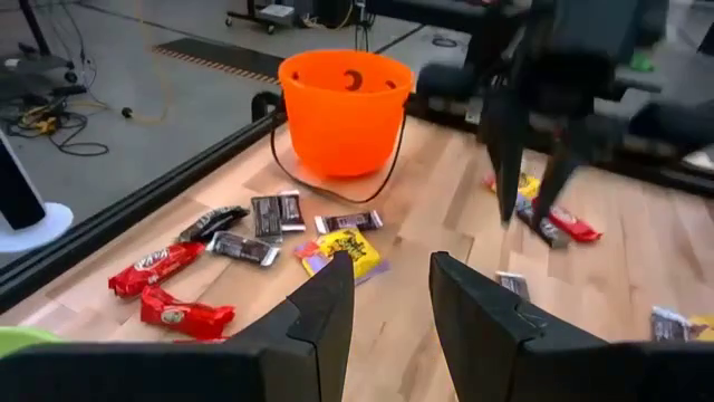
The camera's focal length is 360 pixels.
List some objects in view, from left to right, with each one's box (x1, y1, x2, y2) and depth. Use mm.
white round stand: [0, 202, 74, 253]; 1545 mm
red candy wrapper: [108, 242, 205, 298]; 353 mm
yellow cable: [132, 0, 173, 124]; 2731 mm
red candy wrapper: [141, 286, 234, 339]; 314 mm
black candy wrapper: [177, 205, 250, 242]; 399 mm
black candy wrapper: [206, 231, 279, 267]; 394 mm
dark brown chocolate bar: [251, 197, 282, 243]; 441 mm
orange pumpkin bucket: [279, 50, 413, 178]; 430 mm
dark brown chocolate bar: [279, 190, 306, 232]; 437 mm
yellow candy packet: [295, 228, 388, 284]; 396 mm
dark brown chocolate bar: [315, 210, 384, 234]; 447 mm
dark brown chocolate bar: [650, 306, 691, 342]; 361 mm

